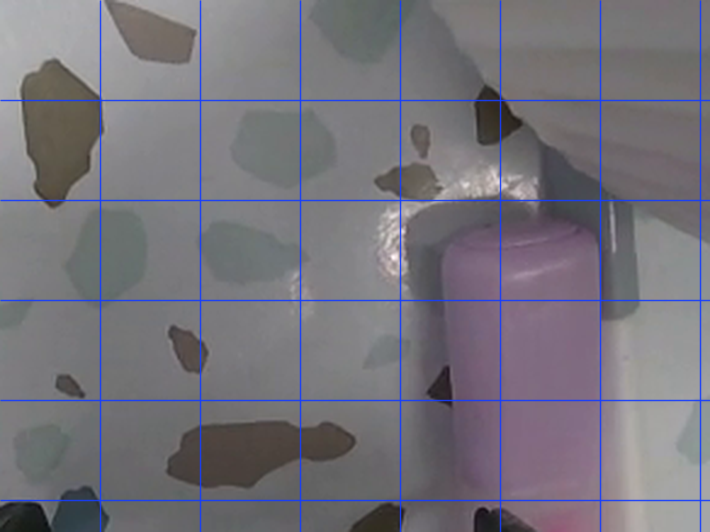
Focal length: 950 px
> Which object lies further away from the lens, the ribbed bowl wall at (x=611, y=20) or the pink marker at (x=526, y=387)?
The pink marker.
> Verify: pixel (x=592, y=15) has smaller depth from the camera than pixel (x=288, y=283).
Yep.
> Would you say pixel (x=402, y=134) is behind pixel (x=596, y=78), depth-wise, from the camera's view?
Yep.
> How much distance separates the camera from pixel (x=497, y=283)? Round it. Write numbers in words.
Fourteen centimetres.
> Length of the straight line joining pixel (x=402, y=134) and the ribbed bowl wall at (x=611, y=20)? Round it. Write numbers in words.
Eight centimetres.
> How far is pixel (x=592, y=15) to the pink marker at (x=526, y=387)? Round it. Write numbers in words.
Eight centimetres.
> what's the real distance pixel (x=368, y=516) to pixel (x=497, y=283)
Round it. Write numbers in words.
Five centimetres.
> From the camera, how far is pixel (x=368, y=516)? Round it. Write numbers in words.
Sixteen centimetres.
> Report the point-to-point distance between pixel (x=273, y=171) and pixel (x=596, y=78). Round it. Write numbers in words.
Seven centimetres.
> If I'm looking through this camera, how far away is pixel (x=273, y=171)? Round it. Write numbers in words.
Fifteen centimetres.
